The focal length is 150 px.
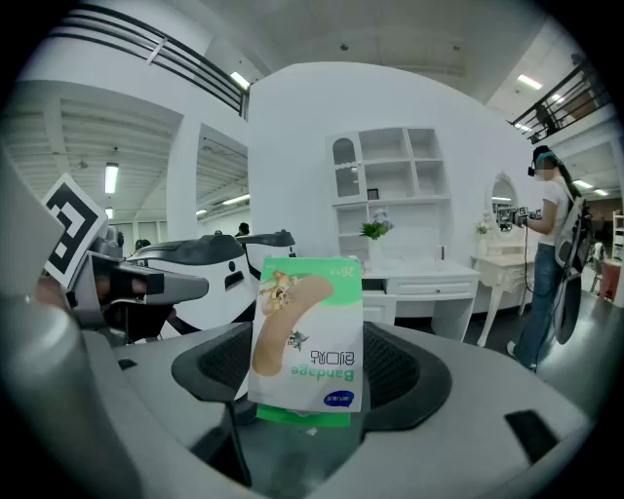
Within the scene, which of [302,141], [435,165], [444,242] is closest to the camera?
[435,165]

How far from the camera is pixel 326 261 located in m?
0.095

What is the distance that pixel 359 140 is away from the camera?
1.038 metres

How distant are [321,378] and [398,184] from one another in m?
1.561

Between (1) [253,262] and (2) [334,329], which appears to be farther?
(1) [253,262]

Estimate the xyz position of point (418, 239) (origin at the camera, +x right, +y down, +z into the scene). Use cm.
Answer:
(102.2, -11.0, 120.7)

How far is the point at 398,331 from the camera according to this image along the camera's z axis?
0.061 m

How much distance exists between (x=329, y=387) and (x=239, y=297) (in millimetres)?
775

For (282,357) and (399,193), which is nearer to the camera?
(282,357)

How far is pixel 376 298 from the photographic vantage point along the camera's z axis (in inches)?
24.68

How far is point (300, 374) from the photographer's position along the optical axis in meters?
0.066

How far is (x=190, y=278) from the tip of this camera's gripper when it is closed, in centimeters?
13.1

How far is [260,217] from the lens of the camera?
1.795 meters

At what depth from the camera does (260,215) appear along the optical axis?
1.793 metres

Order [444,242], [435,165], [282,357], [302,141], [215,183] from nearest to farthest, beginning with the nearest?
1. [282,357]
2. [435,165]
3. [444,242]
4. [302,141]
5. [215,183]

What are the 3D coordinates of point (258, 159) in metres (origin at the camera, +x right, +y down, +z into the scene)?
(-0.666, -1.191, 1.683)

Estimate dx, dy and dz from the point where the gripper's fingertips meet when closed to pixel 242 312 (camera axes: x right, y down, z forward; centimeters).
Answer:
(-35.5, 27.6, 60.9)

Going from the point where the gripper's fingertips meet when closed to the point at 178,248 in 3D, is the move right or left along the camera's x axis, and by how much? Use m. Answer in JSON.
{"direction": "left", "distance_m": 0.560}

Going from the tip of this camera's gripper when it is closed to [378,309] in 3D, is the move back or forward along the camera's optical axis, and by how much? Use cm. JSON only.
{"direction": "forward", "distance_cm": 52.2}

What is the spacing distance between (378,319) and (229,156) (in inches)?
114.70

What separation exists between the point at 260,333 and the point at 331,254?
4.885 ft

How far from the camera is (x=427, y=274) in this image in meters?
0.743

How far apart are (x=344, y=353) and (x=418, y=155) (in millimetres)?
1708

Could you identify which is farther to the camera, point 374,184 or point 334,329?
point 374,184

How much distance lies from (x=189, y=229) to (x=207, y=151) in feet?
5.199

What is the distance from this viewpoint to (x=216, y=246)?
613 millimetres

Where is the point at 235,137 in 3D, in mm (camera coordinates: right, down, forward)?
(-915, -1386, 1433)
